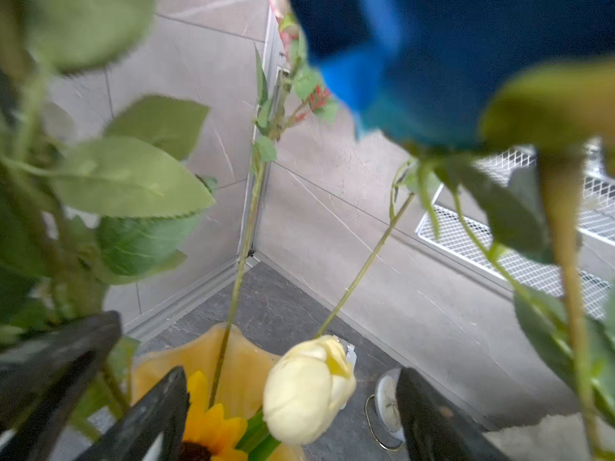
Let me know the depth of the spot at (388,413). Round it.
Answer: roughly 40 cm
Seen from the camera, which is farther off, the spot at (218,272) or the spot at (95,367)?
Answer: the spot at (218,272)
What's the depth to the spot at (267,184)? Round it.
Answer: roughly 61 cm
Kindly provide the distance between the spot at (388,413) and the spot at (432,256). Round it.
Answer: roughly 25 cm
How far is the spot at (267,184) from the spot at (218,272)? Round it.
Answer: roughly 23 cm
